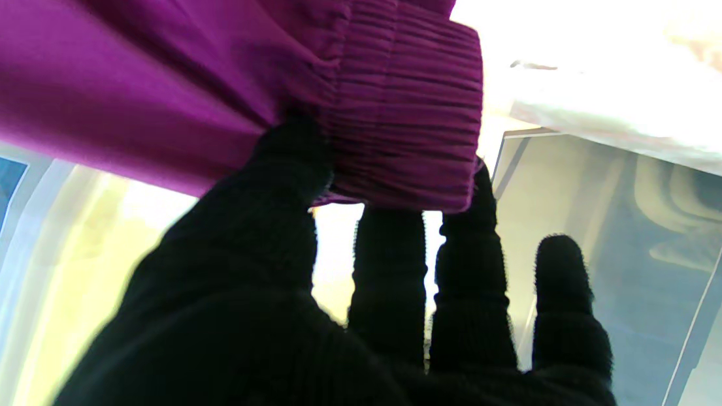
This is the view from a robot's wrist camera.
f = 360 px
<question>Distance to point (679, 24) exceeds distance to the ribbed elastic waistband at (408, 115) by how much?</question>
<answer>84 millimetres</answer>
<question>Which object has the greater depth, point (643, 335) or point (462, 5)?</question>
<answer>point (643, 335)</answer>
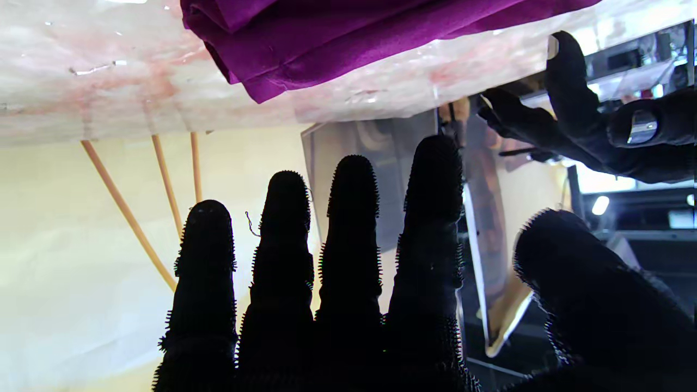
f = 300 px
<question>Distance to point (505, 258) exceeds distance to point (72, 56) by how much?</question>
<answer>1478 millimetres</answer>
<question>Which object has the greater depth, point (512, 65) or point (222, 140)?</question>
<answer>point (222, 140)</answer>
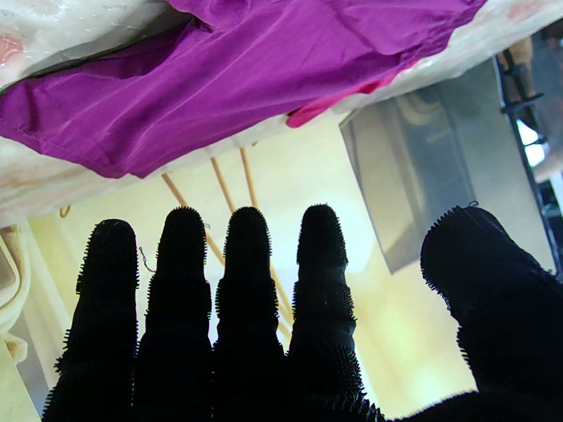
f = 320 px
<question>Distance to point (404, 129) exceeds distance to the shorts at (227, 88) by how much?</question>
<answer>541 millimetres</answer>
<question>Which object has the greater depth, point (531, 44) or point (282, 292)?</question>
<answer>point (531, 44)</answer>
